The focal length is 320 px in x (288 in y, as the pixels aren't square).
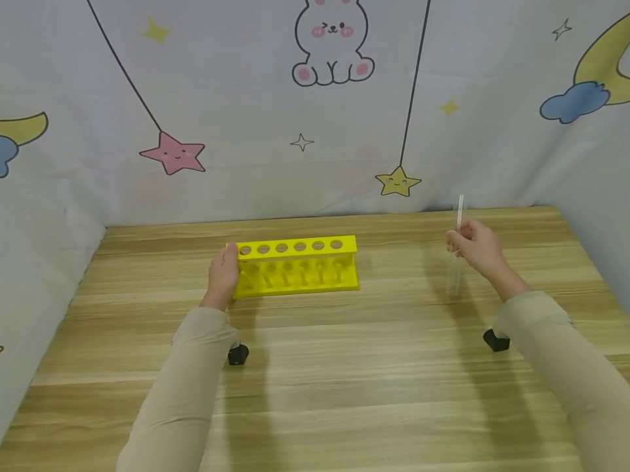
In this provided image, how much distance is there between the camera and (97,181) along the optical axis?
0.631m

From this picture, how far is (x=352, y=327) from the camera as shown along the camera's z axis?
0.558m

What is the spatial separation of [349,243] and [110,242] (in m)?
0.512

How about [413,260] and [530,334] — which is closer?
[530,334]

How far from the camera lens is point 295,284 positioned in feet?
1.952

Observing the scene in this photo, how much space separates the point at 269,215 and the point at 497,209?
0.510 m

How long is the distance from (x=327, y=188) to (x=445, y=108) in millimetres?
268

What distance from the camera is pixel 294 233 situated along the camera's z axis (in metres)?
0.684

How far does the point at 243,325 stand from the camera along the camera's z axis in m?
0.572

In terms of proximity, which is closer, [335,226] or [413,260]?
[413,260]

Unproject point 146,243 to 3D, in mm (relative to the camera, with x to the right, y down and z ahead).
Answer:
(-355, 16, 695)

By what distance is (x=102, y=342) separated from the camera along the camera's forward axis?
0.581 m

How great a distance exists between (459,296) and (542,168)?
323mm

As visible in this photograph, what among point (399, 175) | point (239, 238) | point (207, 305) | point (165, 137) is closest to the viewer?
point (207, 305)

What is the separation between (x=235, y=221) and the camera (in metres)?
0.720

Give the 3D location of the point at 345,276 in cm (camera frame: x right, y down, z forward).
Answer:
(5.8, 8.4, 60.3)

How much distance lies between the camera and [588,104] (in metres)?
0.495

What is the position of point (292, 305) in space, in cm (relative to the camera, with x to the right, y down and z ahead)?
(-4.0, 14.0, 58.6)

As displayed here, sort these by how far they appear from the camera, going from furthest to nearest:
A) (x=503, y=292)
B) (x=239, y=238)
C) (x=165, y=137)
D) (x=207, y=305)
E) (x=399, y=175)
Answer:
1. (x=239, y=238)
2. (x=399, y=175)
3. (x=165, y=137)
4. (x=207, y=305)
5. (x=503, y=292)

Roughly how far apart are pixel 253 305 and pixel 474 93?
0.534 meters

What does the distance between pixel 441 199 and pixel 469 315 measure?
0.898 ft

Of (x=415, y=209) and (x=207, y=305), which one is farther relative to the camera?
(x=415, y=209)

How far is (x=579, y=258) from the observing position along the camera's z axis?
60.6 centimetres
